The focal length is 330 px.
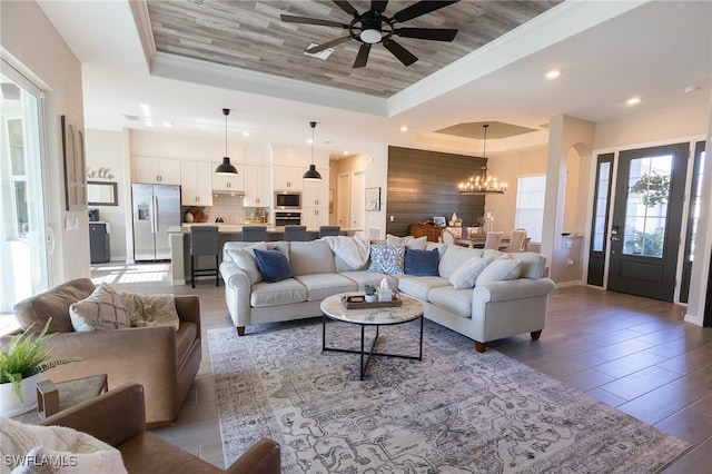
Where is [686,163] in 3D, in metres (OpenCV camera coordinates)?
(4.79, -1.07, 4.82)

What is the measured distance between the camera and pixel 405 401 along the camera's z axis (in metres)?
2.31

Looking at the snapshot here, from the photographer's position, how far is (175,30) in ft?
11.1

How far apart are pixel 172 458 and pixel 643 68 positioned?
5.08 metres

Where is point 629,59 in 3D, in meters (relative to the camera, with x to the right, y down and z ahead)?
(2.71, -1.76, 3.30)

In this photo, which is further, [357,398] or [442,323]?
[442,323]

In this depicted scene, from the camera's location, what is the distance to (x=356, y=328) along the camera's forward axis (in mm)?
3625

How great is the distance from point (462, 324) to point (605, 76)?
3212 millimetres

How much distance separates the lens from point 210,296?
484 cm

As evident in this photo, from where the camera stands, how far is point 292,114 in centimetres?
534

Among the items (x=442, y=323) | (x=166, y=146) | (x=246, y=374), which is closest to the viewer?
(x=246, y=374)

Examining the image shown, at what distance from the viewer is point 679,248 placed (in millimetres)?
4883

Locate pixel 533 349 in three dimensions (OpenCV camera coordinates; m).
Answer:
(1.71, 1.09, 3.21)

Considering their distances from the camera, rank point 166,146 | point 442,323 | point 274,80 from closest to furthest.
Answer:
point 442,323
point 274,80
point 166,146

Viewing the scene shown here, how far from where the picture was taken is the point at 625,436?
1991 millimetres

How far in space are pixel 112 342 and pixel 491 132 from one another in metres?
7.71

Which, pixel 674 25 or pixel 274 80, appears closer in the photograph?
pixel 674 25

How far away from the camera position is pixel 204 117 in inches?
227

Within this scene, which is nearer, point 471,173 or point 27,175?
point 27,175

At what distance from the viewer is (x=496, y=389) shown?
2.47 meters

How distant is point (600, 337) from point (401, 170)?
533cm

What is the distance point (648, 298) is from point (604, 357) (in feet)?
10.3

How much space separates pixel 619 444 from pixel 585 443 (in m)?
0.19
